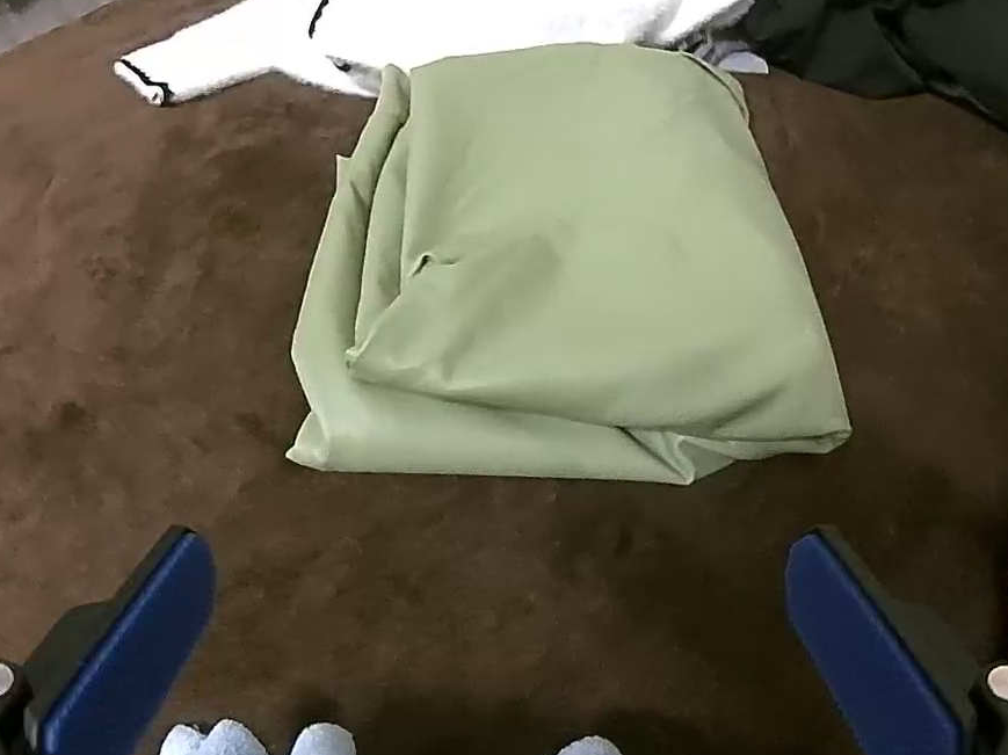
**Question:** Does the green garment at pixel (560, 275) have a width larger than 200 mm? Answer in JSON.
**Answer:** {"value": true}

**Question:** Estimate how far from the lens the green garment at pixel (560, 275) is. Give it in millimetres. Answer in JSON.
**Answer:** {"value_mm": 385}

